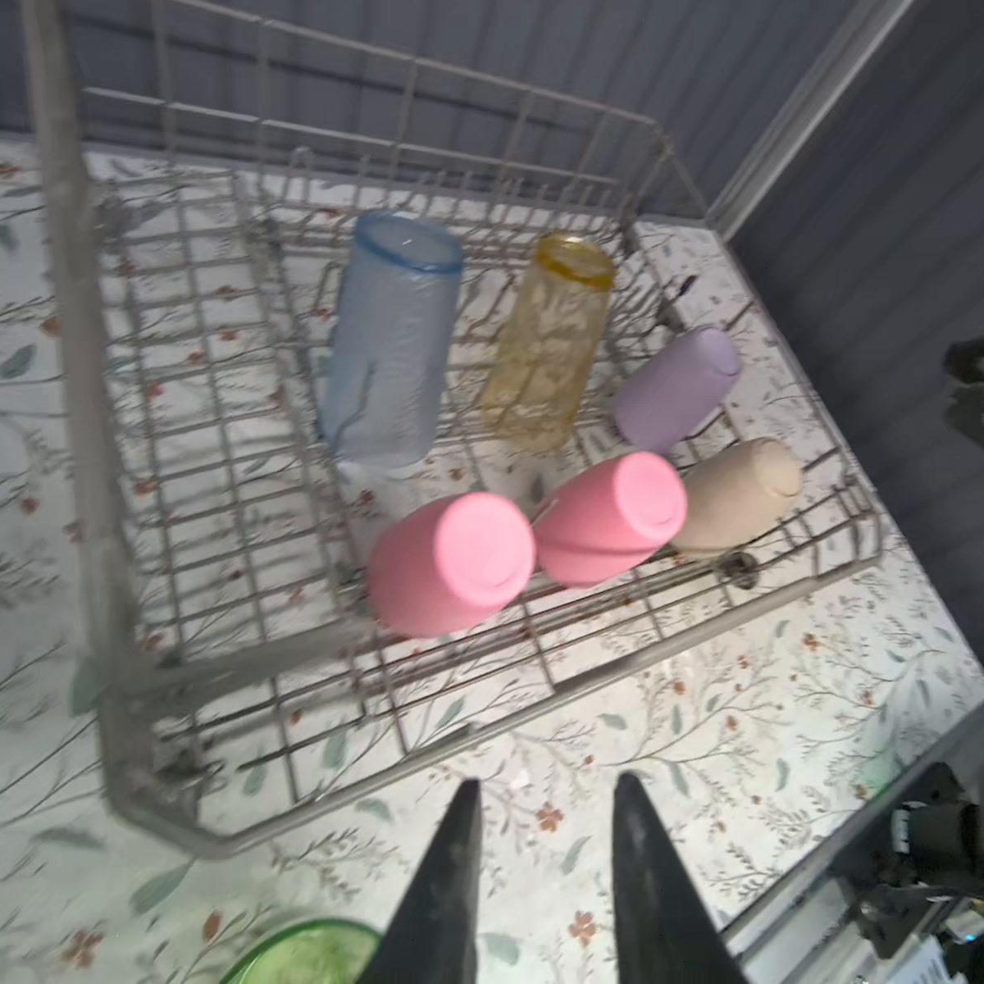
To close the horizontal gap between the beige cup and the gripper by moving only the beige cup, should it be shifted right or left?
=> left
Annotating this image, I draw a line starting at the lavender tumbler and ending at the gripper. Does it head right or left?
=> left
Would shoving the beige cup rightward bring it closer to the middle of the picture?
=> no
